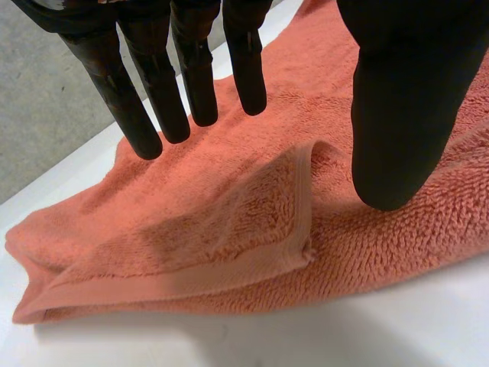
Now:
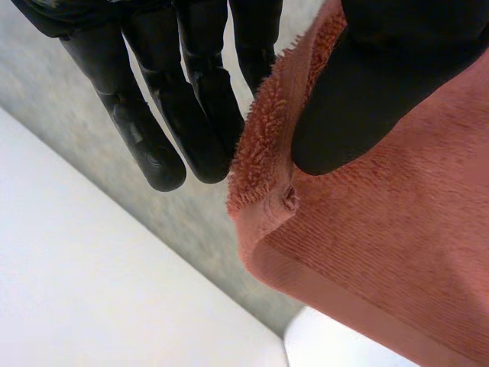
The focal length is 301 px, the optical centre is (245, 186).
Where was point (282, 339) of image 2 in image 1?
out of view
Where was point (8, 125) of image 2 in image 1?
out of view
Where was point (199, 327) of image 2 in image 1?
out of view
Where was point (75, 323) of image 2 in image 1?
out of view
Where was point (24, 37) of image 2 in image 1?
out of view
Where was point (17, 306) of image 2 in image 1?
out of view
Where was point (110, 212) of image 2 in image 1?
out of view
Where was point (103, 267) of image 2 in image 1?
out of view
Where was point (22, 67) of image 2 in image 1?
out of view
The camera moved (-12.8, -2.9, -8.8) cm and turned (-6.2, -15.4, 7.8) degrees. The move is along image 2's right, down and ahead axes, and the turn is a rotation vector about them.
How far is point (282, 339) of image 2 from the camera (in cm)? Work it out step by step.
Same point in image 1: out of view, so can't triangulate
Depth by eye ≈ 75.6 cm
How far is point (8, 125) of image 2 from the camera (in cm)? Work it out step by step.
Same point in image 1: out of view, so can't triangulate
Depth by eye ≈ 67.4 cm
